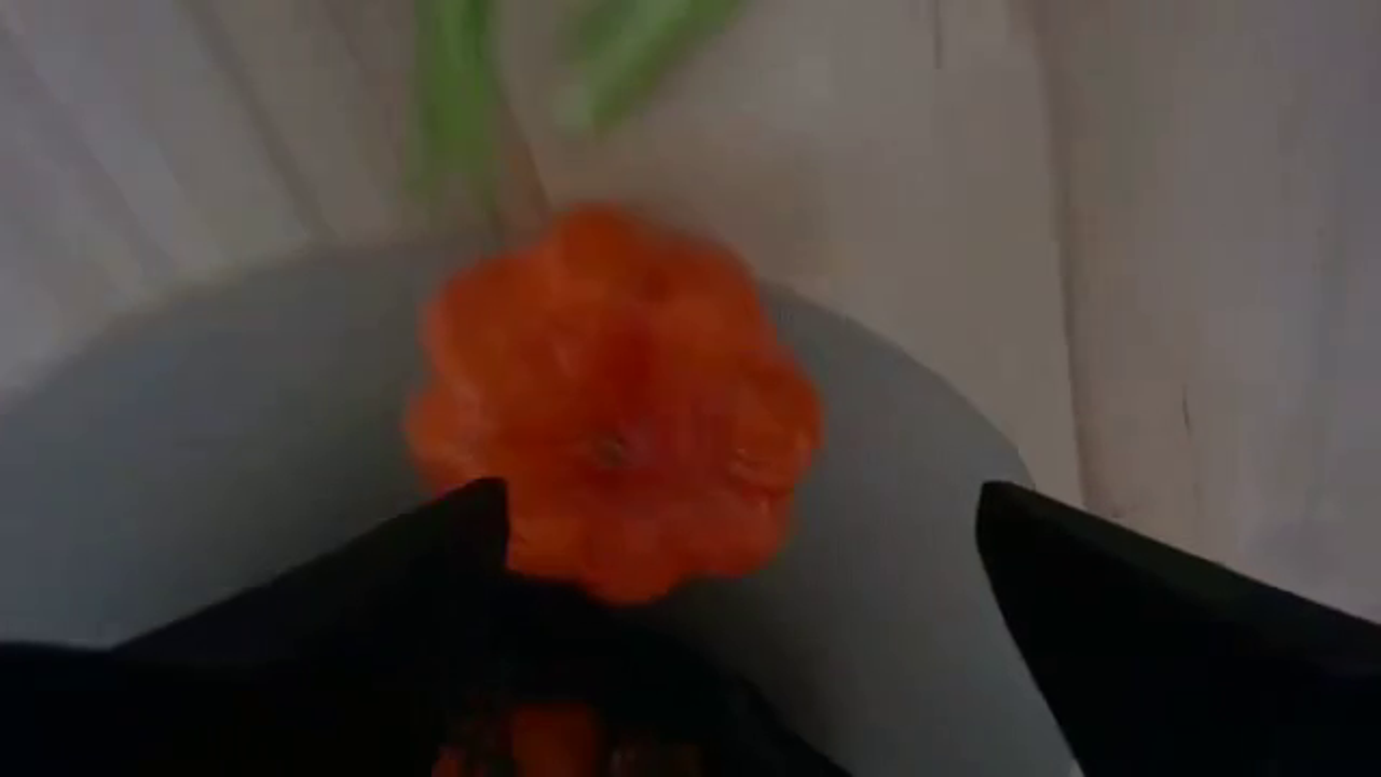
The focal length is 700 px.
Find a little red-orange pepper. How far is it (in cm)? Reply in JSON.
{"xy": [611, 421], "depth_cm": 13.2}
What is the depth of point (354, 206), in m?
0.155
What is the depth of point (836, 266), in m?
0.172
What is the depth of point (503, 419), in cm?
12.8
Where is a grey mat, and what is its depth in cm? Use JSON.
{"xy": [195, 497], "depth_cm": 17.8}
